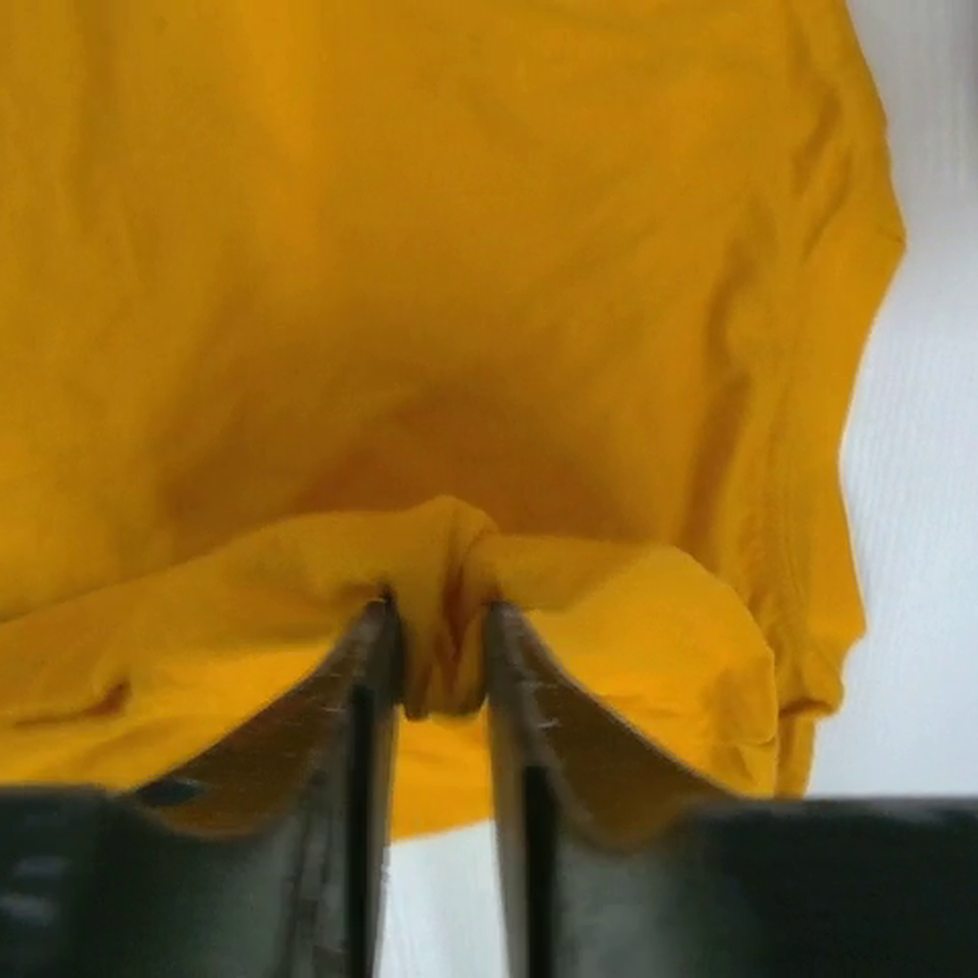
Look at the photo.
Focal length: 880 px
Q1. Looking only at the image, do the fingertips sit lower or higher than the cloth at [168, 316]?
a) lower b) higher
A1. a

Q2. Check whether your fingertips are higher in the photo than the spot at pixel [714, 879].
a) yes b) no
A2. a

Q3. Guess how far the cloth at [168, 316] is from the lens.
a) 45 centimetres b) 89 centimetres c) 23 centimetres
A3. c

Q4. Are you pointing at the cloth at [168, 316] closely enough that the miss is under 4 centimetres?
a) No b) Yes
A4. a

